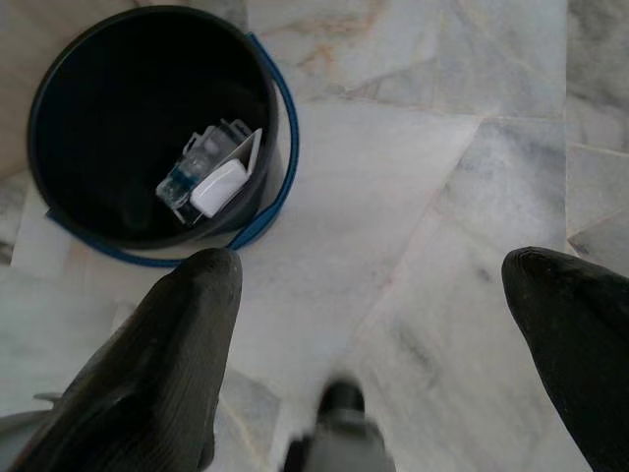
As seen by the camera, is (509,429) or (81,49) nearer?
(81,49)

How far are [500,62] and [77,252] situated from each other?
2.589 feet

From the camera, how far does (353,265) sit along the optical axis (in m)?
0.639

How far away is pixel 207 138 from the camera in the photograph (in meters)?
0.613

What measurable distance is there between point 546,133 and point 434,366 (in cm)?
43.1

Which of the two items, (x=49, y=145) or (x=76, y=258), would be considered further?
(x=76, y=258)

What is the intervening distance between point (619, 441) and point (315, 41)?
0.730 meters

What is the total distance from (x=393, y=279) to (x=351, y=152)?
0.222 meters

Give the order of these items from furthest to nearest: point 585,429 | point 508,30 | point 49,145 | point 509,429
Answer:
point 508,30 → point 509,429 → point 49,145 → point 585,429

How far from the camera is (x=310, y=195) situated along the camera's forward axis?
654 millimetres

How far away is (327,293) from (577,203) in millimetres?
438

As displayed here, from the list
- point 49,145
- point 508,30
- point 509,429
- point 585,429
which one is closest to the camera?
point 585,429

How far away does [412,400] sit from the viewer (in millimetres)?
609

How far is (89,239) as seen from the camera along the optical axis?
40.7cm

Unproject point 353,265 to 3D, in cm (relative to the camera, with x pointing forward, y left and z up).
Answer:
(63.9, -6.6, -5.7)

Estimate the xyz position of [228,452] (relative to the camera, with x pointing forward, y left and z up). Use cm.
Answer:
(61.2, 13.1, -34.8)

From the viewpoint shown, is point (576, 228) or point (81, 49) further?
point (576, 228)

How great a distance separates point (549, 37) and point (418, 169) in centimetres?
33.0

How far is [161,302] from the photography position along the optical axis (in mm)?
69

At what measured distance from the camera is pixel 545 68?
0.674 m

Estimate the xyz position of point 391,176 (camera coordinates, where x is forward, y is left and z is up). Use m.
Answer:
(0.659, -0.132, 0.089)

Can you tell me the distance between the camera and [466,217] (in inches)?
25.47

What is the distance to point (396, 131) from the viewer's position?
67.1 cm
